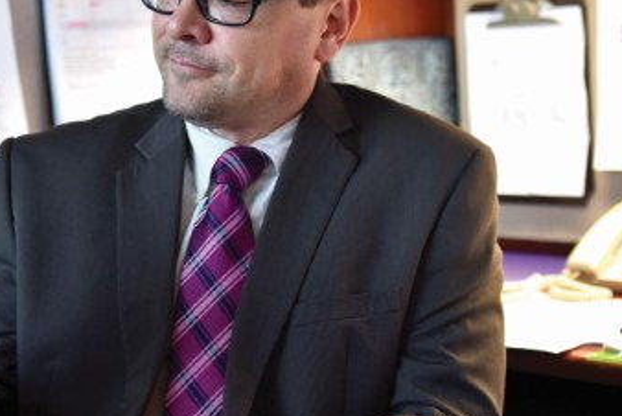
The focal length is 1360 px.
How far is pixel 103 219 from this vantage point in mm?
1455

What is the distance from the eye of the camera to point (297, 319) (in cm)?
141

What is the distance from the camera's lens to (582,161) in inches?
89.5

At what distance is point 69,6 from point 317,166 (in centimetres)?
82

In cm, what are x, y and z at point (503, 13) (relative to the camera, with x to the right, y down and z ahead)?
(33, -33, 234)

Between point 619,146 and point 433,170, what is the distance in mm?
834

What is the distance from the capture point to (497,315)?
150 cm

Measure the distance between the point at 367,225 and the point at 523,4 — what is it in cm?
97

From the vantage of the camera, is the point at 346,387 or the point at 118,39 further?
the point at 118,39

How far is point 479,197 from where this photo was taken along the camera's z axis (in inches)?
58.8

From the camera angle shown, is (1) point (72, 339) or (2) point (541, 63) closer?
(1) point (72, 339)

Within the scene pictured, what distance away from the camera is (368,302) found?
56.3 inches

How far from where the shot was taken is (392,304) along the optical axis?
1.43 m

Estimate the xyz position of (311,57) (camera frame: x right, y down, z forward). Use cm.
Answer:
(0, -17, 154)

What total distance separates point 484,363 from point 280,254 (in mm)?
248

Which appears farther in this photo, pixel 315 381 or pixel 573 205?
pixel 573 205

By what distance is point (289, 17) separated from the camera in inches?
58.6

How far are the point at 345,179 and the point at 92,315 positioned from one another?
31 cm

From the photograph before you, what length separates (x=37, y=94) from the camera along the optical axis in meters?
2.14

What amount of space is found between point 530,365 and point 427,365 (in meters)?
0.36

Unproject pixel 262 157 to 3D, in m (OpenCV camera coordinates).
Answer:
(-0.05, -0.06, 1.49)
